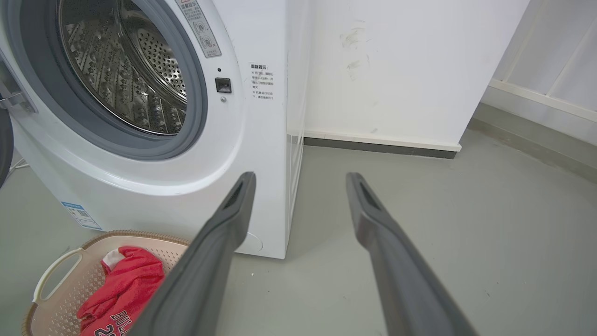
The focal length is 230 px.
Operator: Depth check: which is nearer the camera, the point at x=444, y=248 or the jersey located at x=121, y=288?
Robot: jersey located at x=121, y=288
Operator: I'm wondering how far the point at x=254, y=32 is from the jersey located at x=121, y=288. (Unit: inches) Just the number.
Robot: 22.3
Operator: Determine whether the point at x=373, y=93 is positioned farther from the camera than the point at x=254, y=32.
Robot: yep
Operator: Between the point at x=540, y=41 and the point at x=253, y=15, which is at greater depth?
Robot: point at x=540, y=41
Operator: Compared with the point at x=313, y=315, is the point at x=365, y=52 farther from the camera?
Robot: yep
